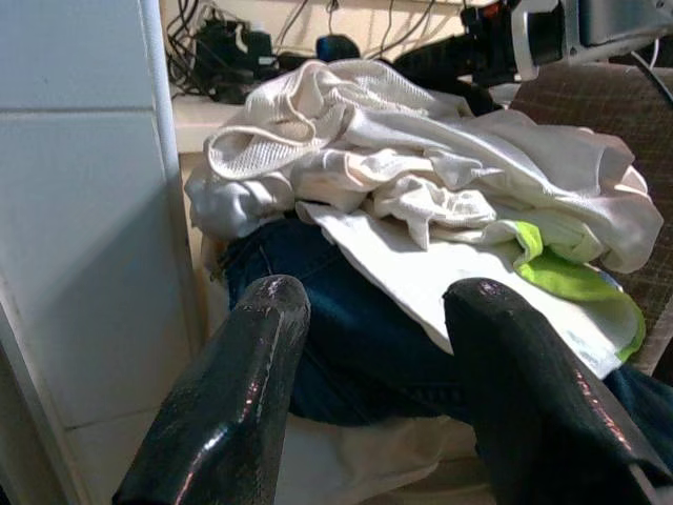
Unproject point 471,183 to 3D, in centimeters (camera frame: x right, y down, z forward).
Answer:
(8.6, -4.6, 27.8)

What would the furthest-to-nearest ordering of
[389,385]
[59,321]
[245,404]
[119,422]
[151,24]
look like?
1. [119,422]
2. [59,321]
3. [151,24]
4. [389,385]
5. [245,404]

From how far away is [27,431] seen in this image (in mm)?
367

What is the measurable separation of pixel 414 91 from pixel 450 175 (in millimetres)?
110

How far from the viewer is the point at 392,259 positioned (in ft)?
0.770

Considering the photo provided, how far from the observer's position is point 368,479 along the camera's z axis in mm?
271

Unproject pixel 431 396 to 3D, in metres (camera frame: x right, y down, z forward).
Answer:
(0.045, 0.070, 0.210)

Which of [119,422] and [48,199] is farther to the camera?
[119,422]

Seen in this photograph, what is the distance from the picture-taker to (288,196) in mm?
283

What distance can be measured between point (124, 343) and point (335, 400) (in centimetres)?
23.9

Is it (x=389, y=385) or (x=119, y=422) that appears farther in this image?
(x=119, y=422)

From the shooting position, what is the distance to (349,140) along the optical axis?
0.987 feet

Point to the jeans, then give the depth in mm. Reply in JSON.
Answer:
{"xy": [337, 327], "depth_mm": 227}

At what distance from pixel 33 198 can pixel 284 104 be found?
19.0 cm

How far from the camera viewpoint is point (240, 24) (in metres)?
0.917

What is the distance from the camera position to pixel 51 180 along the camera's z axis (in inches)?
11.82

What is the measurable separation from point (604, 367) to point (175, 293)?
1.072 feet

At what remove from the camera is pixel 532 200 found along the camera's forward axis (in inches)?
10.65
